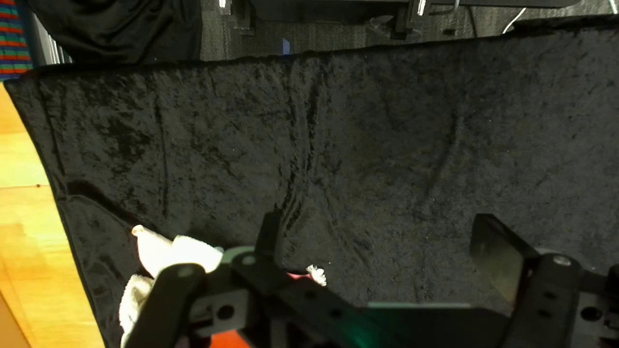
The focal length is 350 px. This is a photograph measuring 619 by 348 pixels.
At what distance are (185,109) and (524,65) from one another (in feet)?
1.36

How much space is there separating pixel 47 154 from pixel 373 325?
55.3 centimetres

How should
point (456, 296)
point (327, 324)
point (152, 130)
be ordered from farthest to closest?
point (456, 296) → point (152, 130) → point (327, 324)

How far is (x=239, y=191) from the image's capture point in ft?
1.59

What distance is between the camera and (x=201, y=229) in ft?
1.66

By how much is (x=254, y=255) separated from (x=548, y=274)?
0.09 m

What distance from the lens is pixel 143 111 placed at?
460mm

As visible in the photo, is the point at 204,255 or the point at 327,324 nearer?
the point at 327,324

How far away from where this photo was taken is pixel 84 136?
475 mm

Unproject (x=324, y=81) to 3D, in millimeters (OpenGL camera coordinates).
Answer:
(17, 116, -437)

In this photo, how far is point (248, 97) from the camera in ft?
1.47

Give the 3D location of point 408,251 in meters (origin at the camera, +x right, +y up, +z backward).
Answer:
(0.136, -0.105, -0.494)

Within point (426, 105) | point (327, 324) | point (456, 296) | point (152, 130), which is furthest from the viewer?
point (456, 296)

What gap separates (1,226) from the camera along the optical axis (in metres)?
0.53

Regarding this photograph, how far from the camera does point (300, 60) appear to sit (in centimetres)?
43.3

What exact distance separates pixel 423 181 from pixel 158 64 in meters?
0.37

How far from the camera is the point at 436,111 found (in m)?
0.44

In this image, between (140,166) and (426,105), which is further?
(140,166)

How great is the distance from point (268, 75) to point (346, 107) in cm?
10.4

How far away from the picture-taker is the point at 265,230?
136 millimetres

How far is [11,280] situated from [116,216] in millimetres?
225

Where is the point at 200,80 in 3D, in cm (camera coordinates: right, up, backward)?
(-13.9, 12.0, -44.4)

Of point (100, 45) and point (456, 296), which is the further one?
point (456, 296)
